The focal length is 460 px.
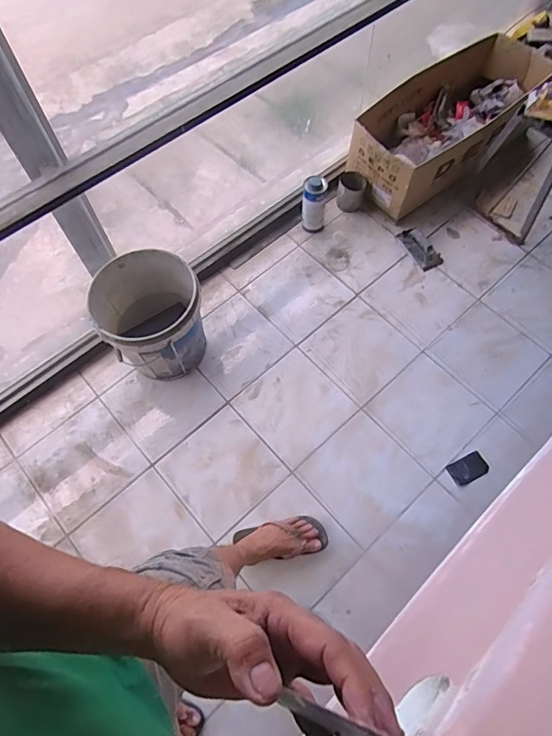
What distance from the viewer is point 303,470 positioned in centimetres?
139.5

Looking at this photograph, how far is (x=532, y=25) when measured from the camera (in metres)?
2.072

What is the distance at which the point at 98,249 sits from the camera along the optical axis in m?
1.326

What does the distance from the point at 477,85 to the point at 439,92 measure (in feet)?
0.635

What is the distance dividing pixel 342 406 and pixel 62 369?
0.930 metres

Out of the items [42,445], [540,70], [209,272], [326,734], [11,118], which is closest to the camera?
[326,734]

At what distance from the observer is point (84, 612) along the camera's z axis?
0.312 meters

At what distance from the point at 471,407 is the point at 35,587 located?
1.370 m

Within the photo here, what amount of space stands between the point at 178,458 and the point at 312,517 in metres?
0.444

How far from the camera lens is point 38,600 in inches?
12.25

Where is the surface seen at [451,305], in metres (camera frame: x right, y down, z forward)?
(0.626, -0.223, 1.630)

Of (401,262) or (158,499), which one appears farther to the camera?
(401,262)

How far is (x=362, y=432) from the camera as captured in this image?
1.419 meters

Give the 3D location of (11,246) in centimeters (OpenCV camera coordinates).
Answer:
(-137.1, -62.9, 237.1)

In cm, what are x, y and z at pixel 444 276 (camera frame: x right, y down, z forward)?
(61.7, -33.4, 167.4)

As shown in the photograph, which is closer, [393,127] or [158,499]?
[158,499]

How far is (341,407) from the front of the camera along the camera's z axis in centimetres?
145.9

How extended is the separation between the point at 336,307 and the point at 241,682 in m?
1.471

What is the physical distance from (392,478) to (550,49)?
2.056 metres

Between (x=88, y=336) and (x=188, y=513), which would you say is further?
(x=88, y=336)

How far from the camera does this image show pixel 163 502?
1.358 meters

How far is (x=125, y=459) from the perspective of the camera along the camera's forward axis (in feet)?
4.655

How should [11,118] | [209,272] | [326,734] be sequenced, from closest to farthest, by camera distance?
[326,734]
[11,118]
[209,272]
